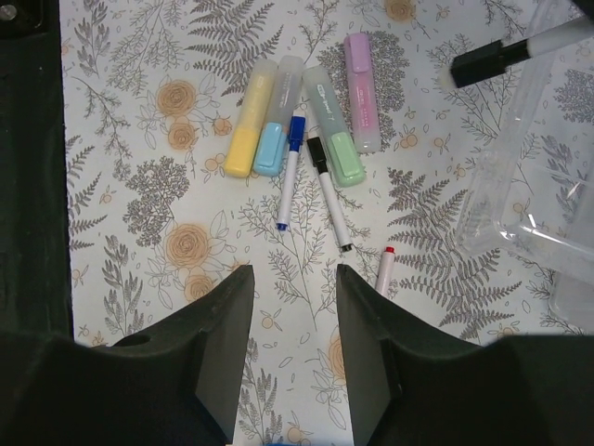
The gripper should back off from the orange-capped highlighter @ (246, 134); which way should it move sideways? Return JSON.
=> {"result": "right"}
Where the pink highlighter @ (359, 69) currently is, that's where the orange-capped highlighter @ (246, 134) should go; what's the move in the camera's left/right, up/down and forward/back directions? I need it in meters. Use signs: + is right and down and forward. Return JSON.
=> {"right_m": 0.102, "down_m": -0.062, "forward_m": 0.008}
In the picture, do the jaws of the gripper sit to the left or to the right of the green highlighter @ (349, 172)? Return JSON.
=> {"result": "left"}
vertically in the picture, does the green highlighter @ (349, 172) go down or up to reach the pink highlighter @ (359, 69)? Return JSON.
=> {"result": "up"}
